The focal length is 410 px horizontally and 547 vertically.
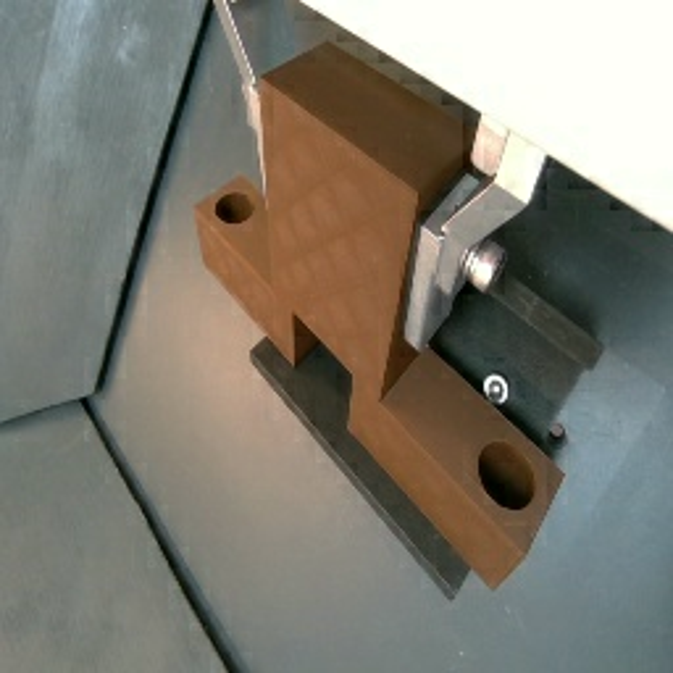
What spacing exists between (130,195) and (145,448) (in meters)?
0.138

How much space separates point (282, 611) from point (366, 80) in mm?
215

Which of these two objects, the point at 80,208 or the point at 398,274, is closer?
the point at 398,274

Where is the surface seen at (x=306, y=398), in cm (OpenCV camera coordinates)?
(-1.0, 2.1, 18.9)

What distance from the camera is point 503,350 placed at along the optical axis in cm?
17.0

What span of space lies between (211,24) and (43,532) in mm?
291

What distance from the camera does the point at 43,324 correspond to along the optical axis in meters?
0.307

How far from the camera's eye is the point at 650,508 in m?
0.149

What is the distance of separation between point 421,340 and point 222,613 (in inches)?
8.43

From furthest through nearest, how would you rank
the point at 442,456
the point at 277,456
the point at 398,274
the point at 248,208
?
the point at 277,456
the point at 248,208
the point at 442,456
the point at 398,274

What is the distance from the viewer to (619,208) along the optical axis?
15.4cm

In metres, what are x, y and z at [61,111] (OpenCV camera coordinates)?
(-0.176, -0.111, 0.268)

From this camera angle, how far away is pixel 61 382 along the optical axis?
0.321 meters

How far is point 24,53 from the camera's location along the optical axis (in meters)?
0.257

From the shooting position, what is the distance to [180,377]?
0.930ft

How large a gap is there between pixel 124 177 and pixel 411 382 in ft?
0.773

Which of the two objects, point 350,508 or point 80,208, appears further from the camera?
point 80,208

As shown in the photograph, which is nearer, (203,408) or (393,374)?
(393,374)

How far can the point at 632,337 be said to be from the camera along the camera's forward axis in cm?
15.2

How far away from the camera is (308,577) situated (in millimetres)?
228

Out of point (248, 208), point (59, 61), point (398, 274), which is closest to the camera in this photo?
point (398, 274)

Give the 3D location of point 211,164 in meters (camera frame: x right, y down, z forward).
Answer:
(-0.077, -0.084, 0.267)

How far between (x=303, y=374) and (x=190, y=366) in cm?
11.7
